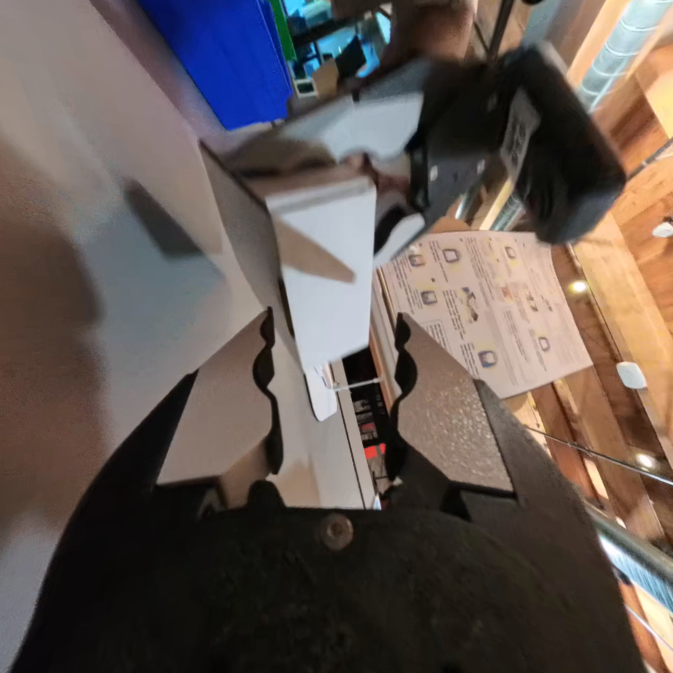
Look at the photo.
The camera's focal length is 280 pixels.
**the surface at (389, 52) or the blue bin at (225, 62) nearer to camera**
surface at (389, 52)

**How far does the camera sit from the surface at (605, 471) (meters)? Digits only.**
3.69

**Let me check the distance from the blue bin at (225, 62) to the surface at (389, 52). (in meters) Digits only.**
0.23

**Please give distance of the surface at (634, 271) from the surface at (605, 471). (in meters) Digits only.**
2.63

